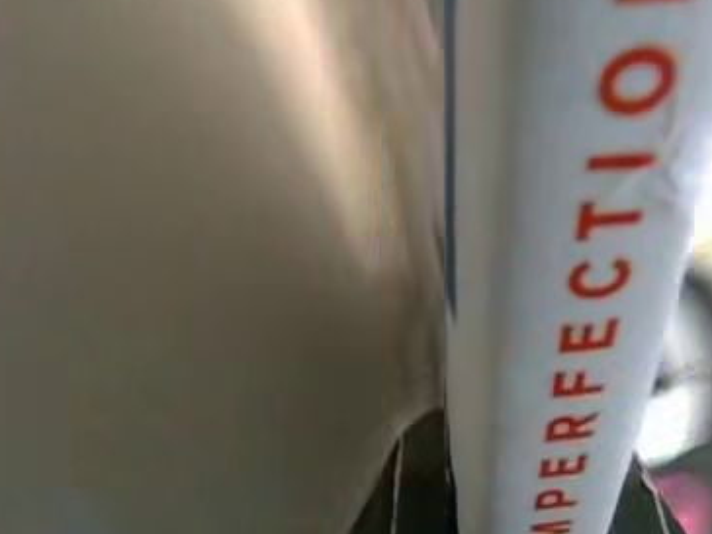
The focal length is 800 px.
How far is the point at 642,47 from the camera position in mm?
49

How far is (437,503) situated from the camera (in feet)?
0.239

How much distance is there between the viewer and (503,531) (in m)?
0.064

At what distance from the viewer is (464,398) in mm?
59

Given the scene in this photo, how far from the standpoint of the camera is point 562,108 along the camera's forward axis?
0.050 meters

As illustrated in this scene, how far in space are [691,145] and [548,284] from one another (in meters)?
0.013

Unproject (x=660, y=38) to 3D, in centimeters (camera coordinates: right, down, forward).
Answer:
(1.9, -1.4, 4.8)

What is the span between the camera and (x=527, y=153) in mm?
51

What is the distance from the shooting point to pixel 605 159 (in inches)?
2.01

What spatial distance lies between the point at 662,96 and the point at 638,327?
0.016 meters

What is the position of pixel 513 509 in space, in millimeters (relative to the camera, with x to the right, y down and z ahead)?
(13, 19, 62)

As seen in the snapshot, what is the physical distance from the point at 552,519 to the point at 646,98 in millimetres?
34

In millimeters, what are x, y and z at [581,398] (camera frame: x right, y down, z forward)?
(16, 9, 56)

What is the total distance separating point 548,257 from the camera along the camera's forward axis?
0.053 metres

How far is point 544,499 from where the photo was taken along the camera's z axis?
6.1cm
